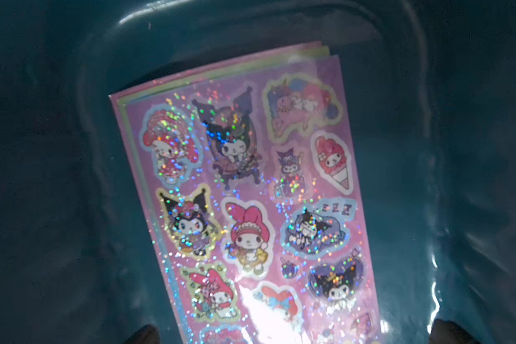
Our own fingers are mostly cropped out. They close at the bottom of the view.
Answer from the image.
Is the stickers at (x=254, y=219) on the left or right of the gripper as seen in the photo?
Left.
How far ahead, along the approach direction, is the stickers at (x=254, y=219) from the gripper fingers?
~39 millimeters.
